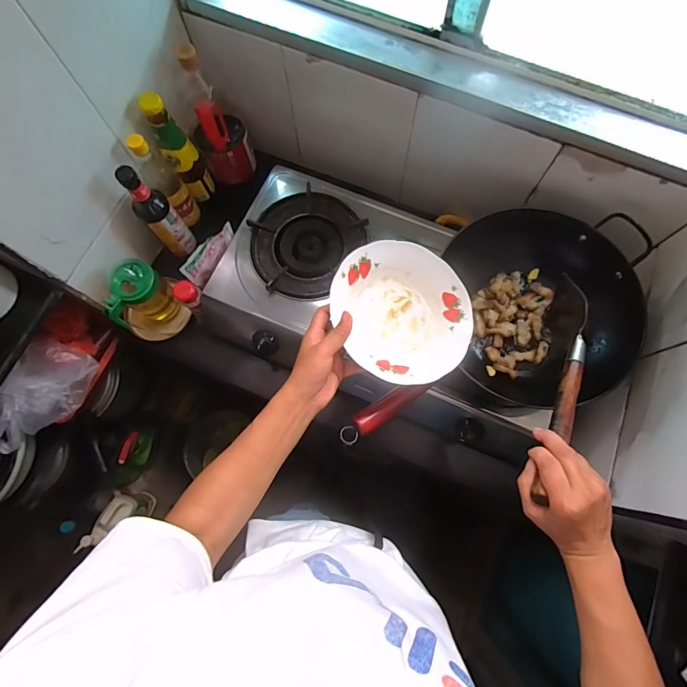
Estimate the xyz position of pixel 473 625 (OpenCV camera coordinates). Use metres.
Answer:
(0.413, 0.891, 1.214)

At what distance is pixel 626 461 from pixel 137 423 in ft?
4.25

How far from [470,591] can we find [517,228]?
114.9 cm

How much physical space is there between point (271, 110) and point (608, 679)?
102.7 centimetres

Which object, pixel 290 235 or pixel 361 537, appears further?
pixel 290 235

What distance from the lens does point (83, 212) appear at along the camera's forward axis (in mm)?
726

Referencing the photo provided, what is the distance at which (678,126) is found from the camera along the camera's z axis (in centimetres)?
60.4

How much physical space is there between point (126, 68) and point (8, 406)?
658 millimetres

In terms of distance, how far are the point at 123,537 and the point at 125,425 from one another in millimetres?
991

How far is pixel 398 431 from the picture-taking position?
115.9cm

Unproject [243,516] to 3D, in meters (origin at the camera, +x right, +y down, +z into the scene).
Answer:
(-0.115, 0.200, 0.456)

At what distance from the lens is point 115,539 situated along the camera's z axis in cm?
36.2

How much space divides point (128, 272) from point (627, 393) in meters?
0.91

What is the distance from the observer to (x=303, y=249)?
819 millimetres

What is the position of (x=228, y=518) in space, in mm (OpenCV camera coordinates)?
(-126, 194, 438)

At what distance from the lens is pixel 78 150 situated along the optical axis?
68.1cm

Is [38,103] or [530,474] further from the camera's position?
[38,103]

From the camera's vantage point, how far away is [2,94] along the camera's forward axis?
57.0 centimetres

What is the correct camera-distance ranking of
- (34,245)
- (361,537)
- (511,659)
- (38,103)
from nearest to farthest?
(361,537)
(38,103)
(34,245)
(511,659)

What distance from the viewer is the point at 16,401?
0.79m

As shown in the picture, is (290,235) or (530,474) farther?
(290,235)

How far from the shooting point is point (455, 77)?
64.9 cm

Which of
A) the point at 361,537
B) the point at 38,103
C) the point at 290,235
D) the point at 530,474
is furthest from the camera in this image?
the point at 290,235
